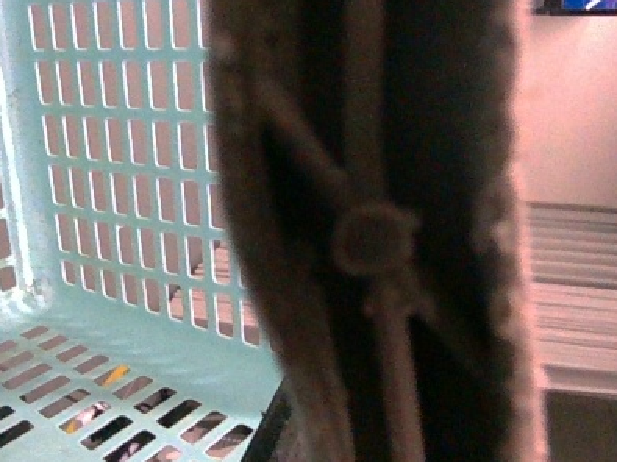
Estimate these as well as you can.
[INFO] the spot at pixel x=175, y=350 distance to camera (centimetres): 30.7
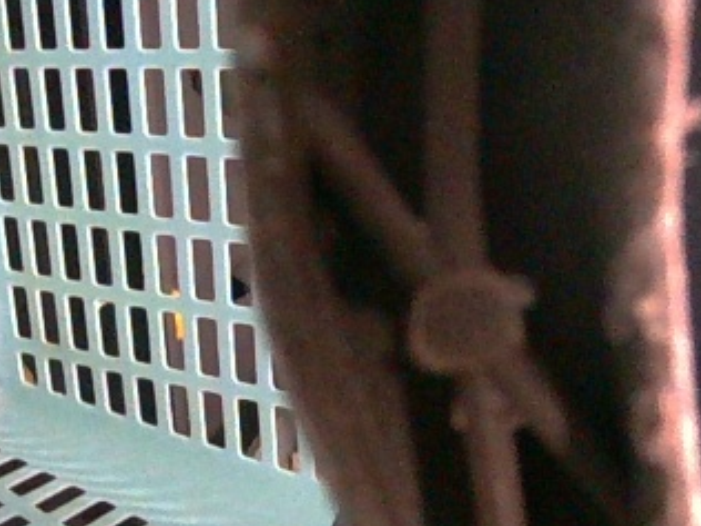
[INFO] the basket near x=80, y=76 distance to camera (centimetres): 30.2
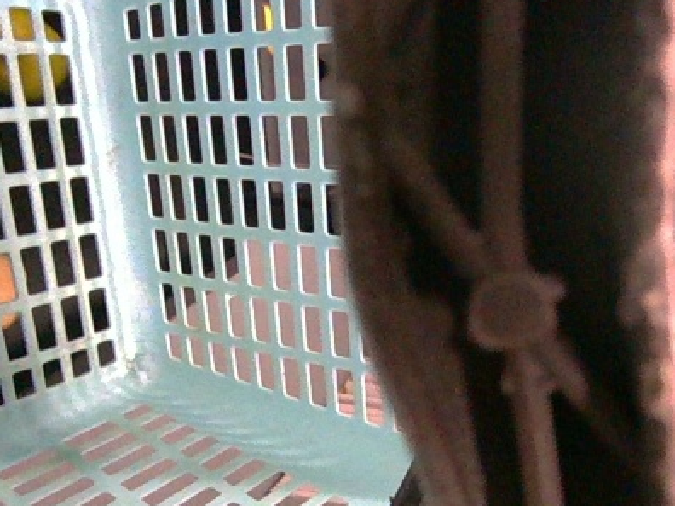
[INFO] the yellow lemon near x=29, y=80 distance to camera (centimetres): 31.7
